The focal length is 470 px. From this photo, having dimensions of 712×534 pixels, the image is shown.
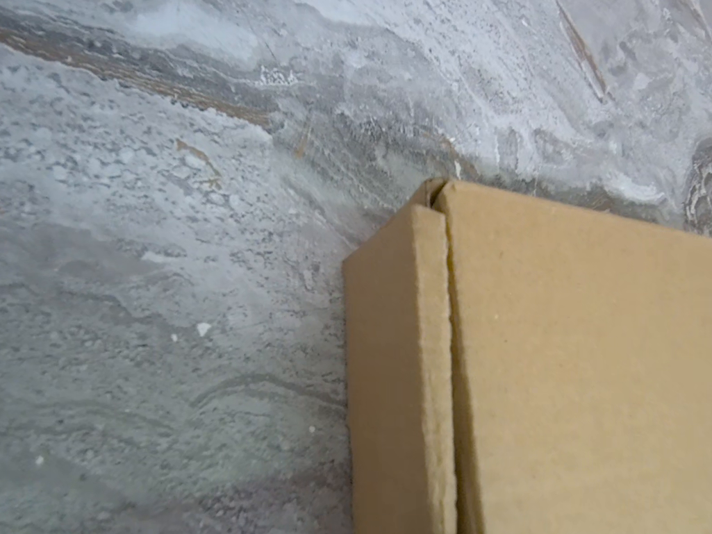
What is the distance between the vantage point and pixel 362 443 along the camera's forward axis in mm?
132

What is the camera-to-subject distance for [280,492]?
0.437 feet

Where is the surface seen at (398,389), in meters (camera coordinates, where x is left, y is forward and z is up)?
(-0.011, 0.114, -0.029)

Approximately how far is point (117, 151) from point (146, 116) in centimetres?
1.3

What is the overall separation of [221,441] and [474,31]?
0.18 m

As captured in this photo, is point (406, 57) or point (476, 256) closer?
point (476, 256)

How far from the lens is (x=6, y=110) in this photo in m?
0.13

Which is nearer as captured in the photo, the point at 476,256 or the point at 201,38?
the point at 476,256

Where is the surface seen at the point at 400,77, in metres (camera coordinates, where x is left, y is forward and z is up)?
(-0.018, 0.186, 0.066)

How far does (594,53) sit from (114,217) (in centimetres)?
23.7

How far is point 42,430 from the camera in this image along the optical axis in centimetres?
11.7

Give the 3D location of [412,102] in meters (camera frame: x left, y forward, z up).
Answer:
(-0.023, 0.186, 0.058)

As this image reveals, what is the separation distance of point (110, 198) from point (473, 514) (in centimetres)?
11.9

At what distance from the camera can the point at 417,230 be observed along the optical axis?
0.11 m

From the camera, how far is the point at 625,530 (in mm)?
110

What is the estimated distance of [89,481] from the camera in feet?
0.39

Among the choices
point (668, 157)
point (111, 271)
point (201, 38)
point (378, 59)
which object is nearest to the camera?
point (111, 271)

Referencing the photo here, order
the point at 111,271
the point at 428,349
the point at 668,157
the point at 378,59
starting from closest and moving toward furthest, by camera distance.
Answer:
the point at 428,349 → the point at 111,271 → the point at 378,59 → the point at 668,157

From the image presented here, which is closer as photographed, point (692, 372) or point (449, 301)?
point (449, 301)

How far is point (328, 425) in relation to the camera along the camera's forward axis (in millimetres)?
143

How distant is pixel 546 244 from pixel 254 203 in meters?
0.09

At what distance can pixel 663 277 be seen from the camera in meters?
0.15
